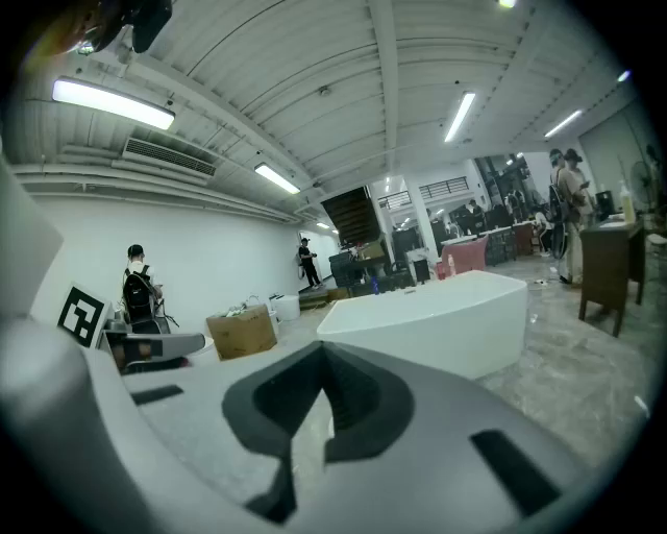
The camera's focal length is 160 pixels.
camera-to-pixel (x=433, y=143) distance: 7.9 ft
depth to pixel (x=330, y=295): 12.6 ft
Euclidean distance pixel (x=187, y=218) to pixel (x=433, y=143): 15.8 ft
